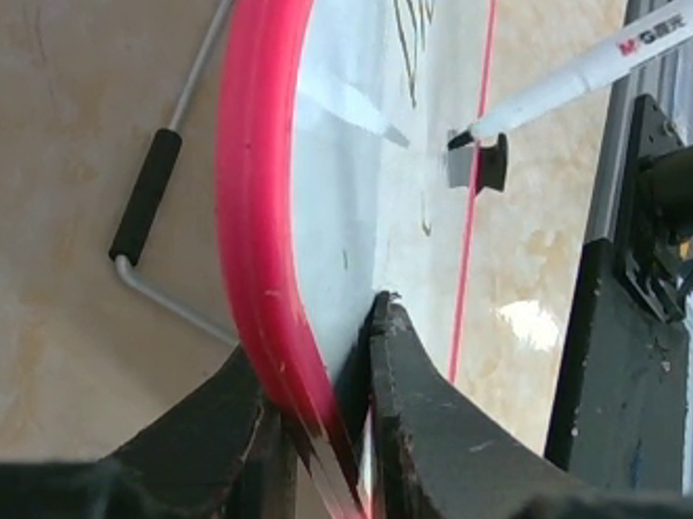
Given 2 inches, is the point at (294, 279) nearer the camera than that? True or false?
Answer:
false
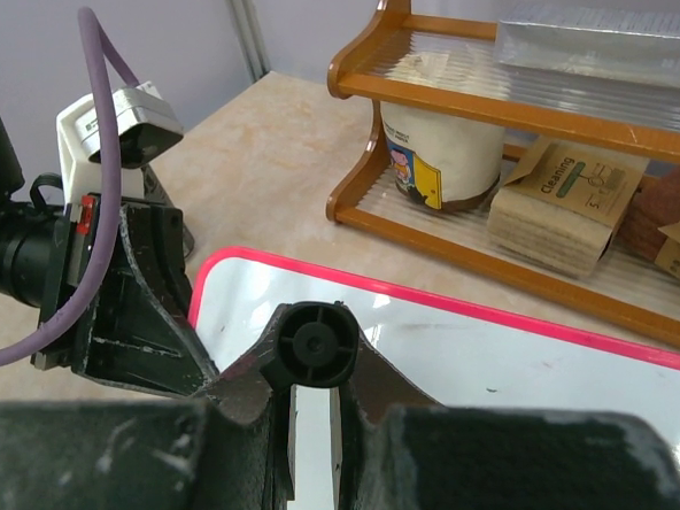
Given 3 inches, is the point at (53, 458) nearer the camera than that? True or false?
Answer:
true
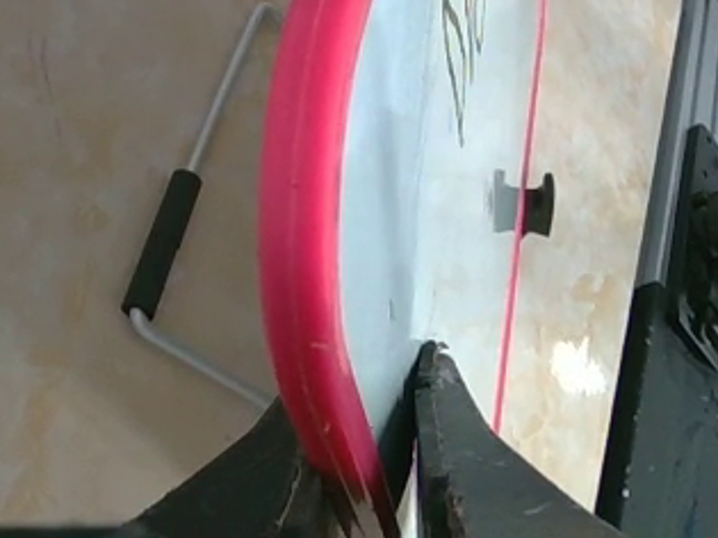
Given 2 inches, is the point at (457, 530) nearer the camera than that? True or false?
Answer:
false
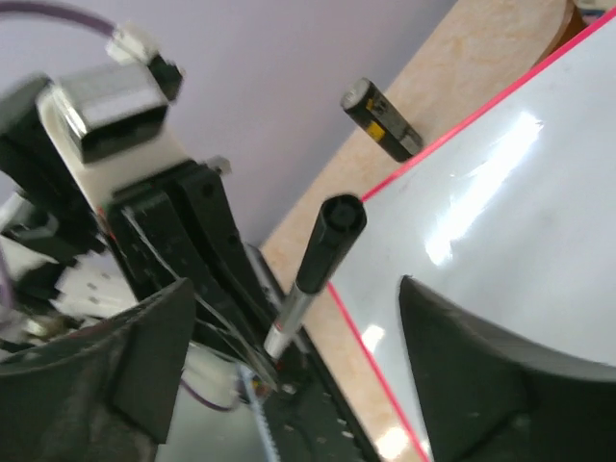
Given 18 inches, is the point at (263, 162) nearer the camera than that? True or false?
Answer:
false
